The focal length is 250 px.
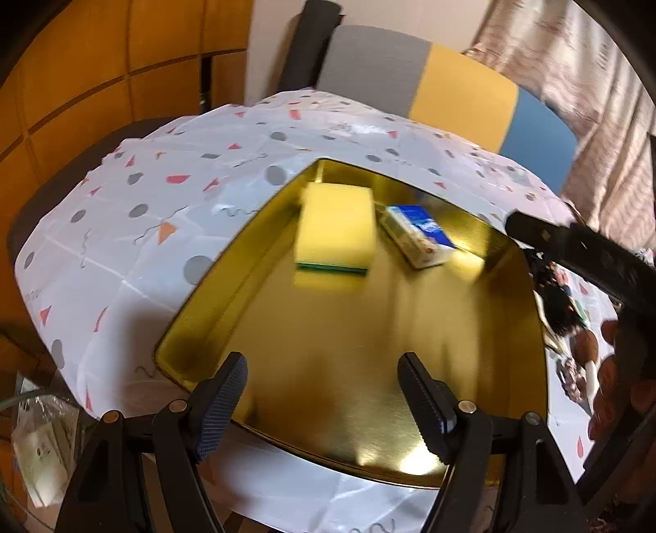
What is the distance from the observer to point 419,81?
25.20 inches

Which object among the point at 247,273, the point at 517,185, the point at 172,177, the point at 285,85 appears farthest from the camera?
the point at 285,85

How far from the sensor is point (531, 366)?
0.533ft

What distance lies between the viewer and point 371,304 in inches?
8.61

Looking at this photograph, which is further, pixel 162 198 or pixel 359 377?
pixel 162 198

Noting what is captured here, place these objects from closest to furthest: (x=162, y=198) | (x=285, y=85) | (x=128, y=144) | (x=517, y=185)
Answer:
(x=162, y=198), (x=128, y=144), (x=517, y=185), (x=285, y=85)

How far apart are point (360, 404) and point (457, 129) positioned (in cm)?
99.3

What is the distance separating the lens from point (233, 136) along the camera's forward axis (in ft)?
1.260

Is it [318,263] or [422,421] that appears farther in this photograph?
[318,263]

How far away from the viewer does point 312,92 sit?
655 millimetres

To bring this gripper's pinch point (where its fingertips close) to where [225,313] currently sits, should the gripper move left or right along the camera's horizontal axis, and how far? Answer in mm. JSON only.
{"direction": "left", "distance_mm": 76}

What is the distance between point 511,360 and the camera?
0.643 ft

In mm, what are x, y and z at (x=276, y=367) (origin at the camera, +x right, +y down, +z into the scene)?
(-33, 59, 174)

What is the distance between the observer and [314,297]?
21.4 centimetres

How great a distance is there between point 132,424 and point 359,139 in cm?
56.1

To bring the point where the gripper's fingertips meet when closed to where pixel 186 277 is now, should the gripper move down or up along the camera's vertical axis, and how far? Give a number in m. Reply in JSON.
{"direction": "up", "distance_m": 0.043}

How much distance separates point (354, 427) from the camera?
157mm

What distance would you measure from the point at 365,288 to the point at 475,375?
0.135m

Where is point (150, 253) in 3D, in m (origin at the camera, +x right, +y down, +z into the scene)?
(-0.169, -0.033, 0.205)

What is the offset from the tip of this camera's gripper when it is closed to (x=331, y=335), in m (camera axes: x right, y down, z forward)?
(0.007, 0.004, 0.066)

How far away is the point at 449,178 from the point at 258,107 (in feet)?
1.825

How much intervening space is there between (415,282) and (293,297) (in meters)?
0.122

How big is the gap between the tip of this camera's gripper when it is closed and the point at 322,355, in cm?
5.8

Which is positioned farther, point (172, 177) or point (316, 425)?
point (172, 177)

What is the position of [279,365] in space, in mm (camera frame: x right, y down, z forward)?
(-31, 57, 176)

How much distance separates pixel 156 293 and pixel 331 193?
197 millimetres

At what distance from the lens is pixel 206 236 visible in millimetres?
235
